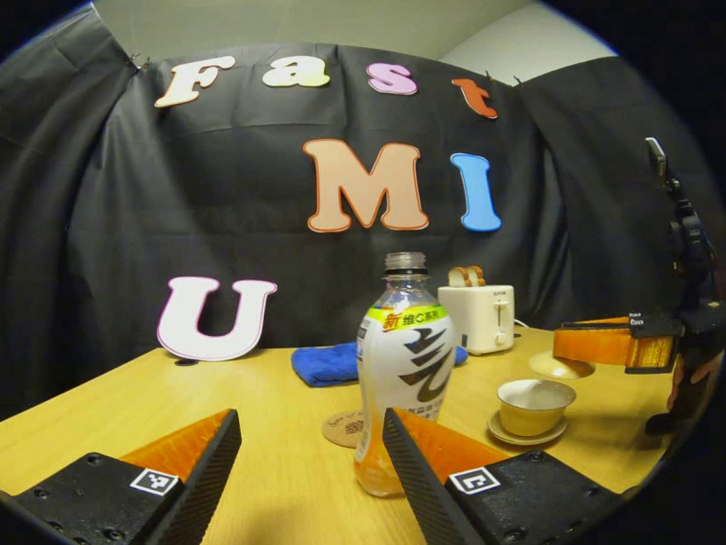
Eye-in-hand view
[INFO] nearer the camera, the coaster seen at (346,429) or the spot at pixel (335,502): the spot at pixel (335,502)
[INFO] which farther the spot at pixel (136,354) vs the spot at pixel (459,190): the spot at pixel (459,190)
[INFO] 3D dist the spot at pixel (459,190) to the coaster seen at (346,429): 85.1 centimetres
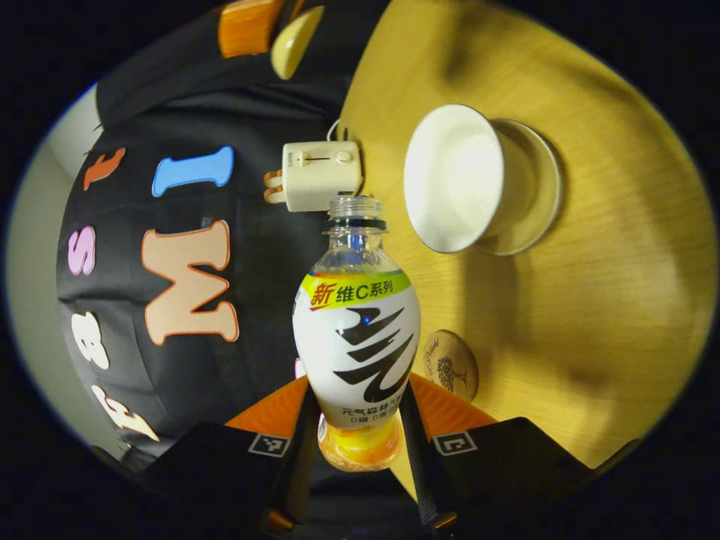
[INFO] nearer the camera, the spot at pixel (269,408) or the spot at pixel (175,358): the spot at pixel (269,408)
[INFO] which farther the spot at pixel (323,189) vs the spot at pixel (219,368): the spot at pixel (219,368)
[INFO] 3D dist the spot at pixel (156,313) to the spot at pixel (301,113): 79.6 centimetres
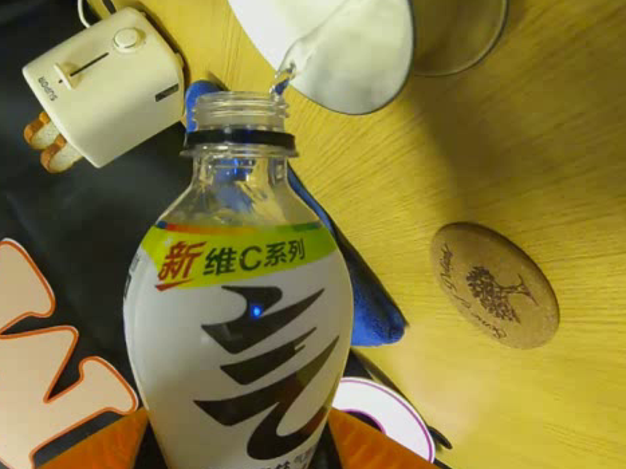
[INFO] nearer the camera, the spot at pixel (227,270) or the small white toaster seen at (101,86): the spot at pixel (227,270)
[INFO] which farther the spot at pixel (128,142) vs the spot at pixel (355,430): the spot at pixel (128,142)
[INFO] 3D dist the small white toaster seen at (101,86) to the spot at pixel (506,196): 33.3 centimetres
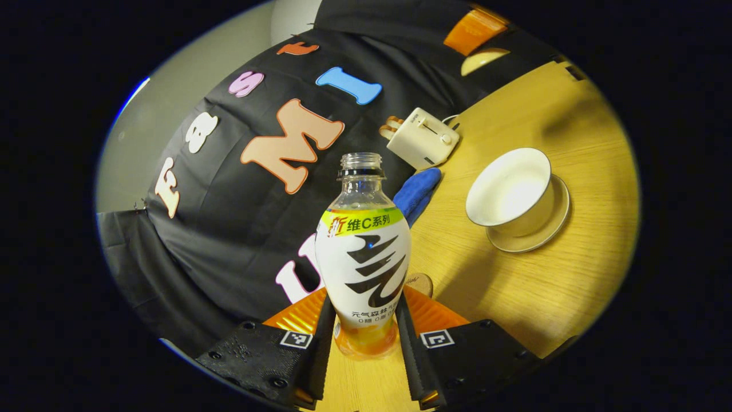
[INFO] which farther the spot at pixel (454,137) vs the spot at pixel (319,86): the spot at pixel (319,86)
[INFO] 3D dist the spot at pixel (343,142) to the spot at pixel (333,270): 63.6 centimetres
